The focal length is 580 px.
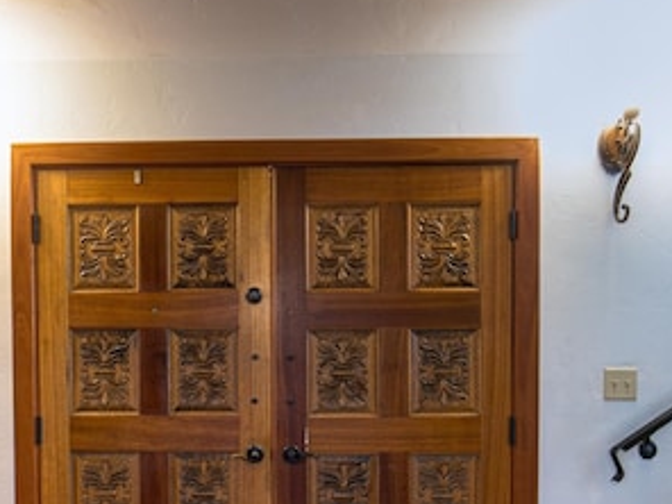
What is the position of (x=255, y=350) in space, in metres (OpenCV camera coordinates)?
(-0.31, 0.39, 2.19)

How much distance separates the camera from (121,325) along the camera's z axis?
7.05 ft

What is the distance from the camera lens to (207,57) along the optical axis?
231cm

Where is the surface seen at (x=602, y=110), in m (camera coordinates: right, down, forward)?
(0.98, -0.50, 2.46)

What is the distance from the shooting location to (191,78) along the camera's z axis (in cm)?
231

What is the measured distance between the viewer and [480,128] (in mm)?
2408

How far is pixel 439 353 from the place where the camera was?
7.48 ft

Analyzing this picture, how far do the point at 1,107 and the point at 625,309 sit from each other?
252cm

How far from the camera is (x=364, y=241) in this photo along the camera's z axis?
231 centimetres

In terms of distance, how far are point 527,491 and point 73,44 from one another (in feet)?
7.77

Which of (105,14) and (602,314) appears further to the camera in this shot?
(602,314)

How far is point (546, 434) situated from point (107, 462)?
1.69 meters

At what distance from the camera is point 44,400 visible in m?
2.07

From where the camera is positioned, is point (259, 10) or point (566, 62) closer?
point (259, 10)

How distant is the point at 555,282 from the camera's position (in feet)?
7.76

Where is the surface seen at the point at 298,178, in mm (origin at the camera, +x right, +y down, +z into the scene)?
(-156, -266, 2310)

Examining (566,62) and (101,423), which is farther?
(566,62)

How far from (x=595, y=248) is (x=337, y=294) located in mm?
1000

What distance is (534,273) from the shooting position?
7.68 feet

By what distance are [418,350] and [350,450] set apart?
1.53 ft

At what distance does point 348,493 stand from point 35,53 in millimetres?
2050
